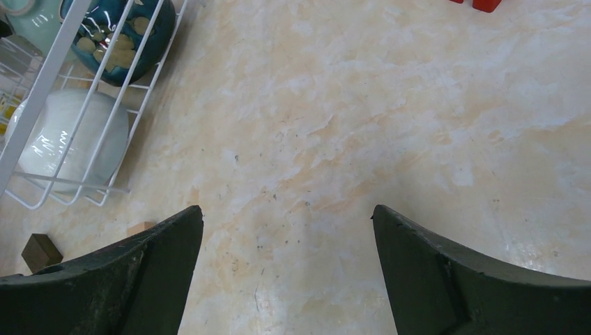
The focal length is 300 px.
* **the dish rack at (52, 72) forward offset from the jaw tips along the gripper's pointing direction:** 0.126 m
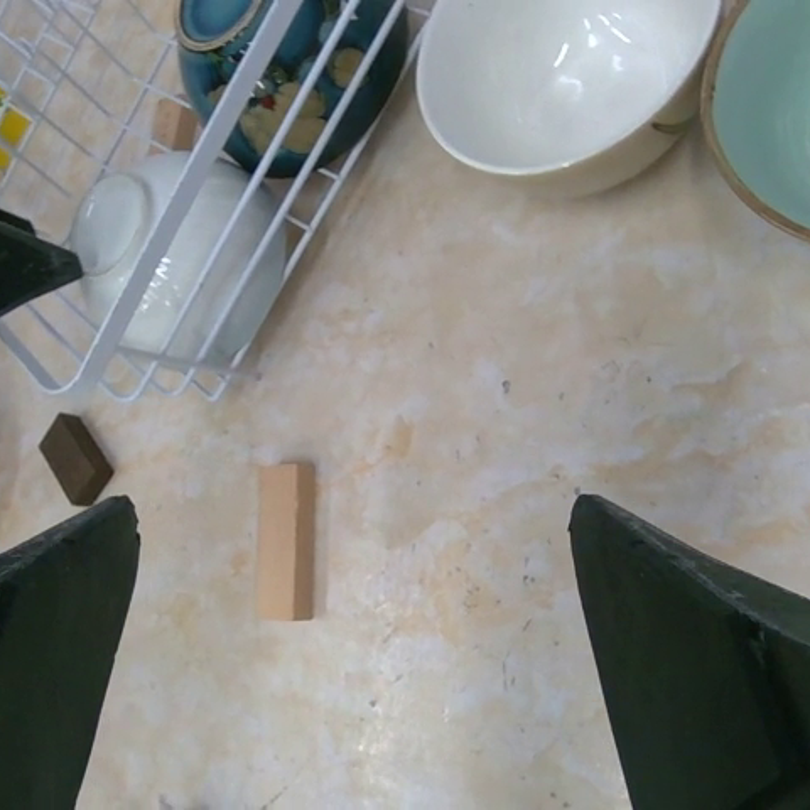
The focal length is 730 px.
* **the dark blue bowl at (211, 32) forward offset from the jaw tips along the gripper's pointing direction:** 0.268 m
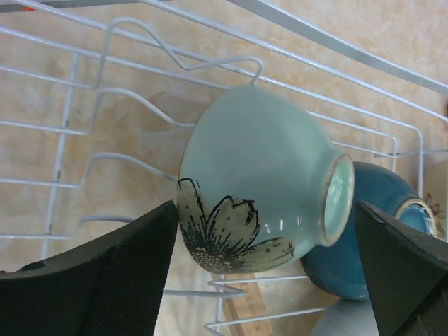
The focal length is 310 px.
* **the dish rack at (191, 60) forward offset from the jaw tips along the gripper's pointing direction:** 0.142 m
